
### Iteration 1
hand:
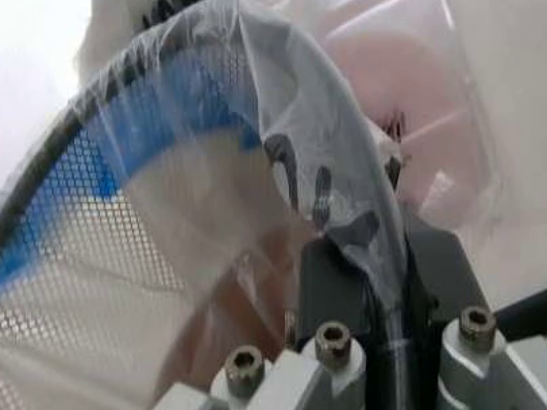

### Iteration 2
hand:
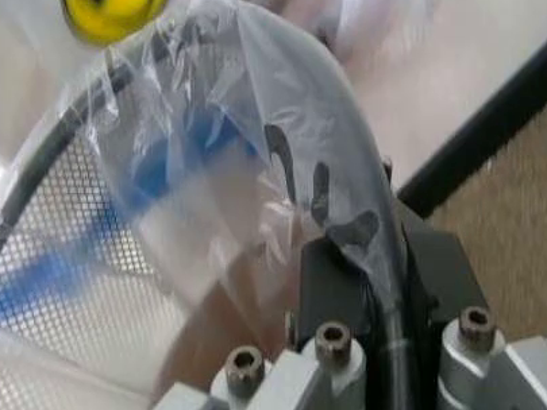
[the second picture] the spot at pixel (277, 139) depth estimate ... 114 millimetres.
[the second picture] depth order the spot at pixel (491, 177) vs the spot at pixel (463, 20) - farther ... The spot at pixel (491, 177).
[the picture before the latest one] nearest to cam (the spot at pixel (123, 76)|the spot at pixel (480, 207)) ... The spot at pixel (123, 76).
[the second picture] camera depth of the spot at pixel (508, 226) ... 412 millimetres.
